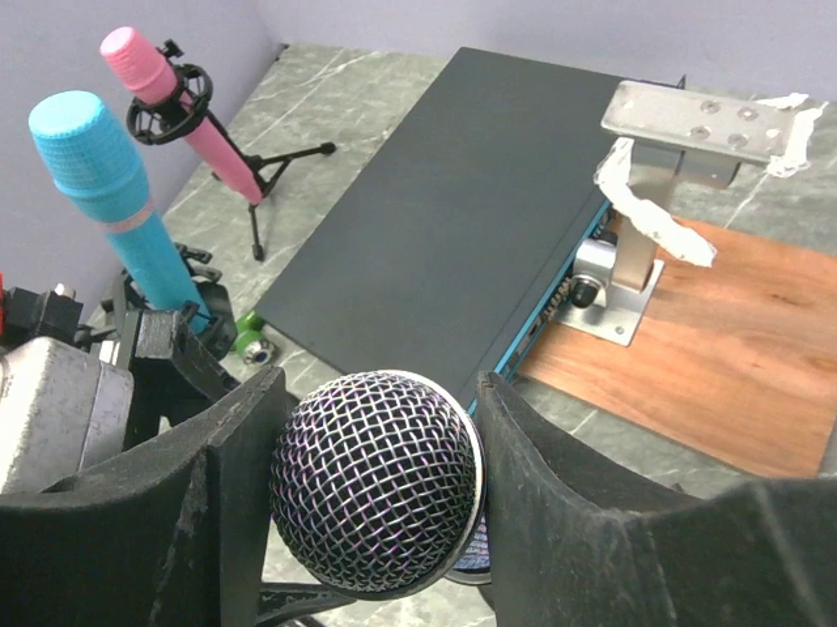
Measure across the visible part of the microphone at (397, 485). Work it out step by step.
Physical size ≈ 4.6 cm
Edges: (270, 485), (484, 485)
Size in the image = 484 − 270 = 214 px
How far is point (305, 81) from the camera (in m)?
0.906
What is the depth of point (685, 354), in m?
0.518
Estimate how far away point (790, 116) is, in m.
0.312
